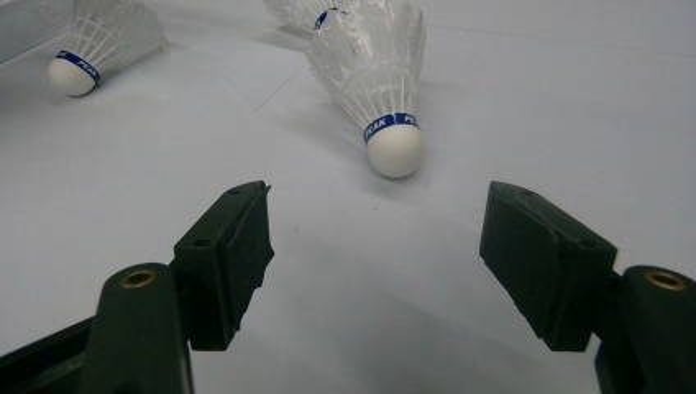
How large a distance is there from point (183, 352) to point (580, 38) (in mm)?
284

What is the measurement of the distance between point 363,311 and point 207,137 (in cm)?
13.6

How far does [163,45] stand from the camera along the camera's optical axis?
282 millimetres

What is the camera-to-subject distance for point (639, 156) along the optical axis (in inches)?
6.41

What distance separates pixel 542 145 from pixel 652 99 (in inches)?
2.90

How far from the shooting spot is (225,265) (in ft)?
0.223

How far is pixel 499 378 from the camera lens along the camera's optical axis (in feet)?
0.357

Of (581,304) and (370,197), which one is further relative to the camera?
(370,197)

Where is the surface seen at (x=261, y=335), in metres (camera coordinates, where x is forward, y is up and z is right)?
(0.125, -0.049, -0.030)

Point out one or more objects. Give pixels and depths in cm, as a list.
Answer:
- shuttlecock [373, 77]: 15.9 cm

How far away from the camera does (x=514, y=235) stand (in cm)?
8.4

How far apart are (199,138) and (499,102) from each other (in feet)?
0.556

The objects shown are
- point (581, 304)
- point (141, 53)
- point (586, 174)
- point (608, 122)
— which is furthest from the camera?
point (141, 53)

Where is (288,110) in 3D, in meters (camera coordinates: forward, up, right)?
(0.211, 0.051, -0.035)

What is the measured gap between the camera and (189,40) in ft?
0.951

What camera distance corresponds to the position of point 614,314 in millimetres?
63

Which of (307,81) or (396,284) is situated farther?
(307,81)

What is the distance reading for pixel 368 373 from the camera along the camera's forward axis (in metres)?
0.113
